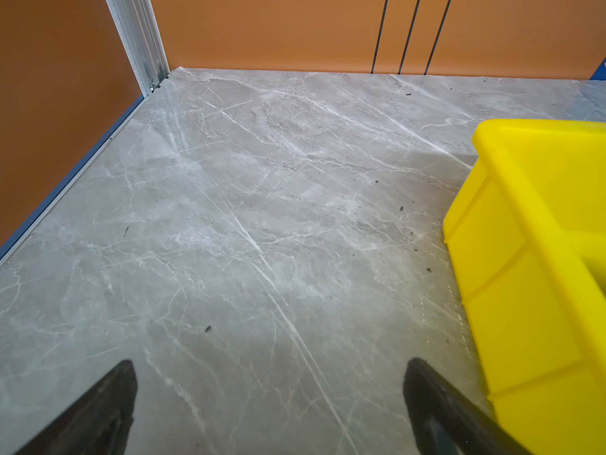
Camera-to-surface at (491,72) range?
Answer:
I'd say 40.7 cm.
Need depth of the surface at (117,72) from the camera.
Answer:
I'd say 36.3 cm.
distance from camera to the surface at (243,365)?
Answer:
15.5 cm or so.
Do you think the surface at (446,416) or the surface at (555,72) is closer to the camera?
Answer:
That's the surface at (446,416).
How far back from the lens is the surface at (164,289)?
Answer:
18.0 cm from the camera.
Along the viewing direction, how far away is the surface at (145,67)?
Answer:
Looks like 40.5 cm.
